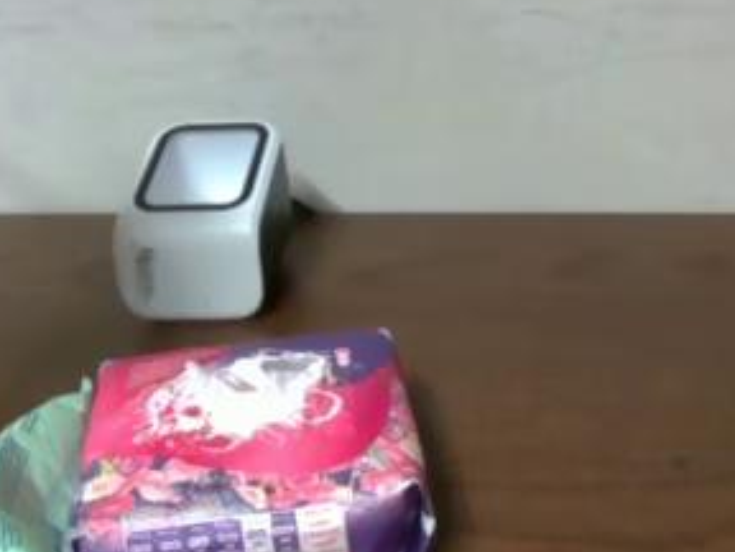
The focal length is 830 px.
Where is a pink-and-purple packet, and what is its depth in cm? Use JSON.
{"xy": [251, 507], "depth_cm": 28.1}
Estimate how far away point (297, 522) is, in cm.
28.2
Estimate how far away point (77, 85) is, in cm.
59.2
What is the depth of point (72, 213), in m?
0.650
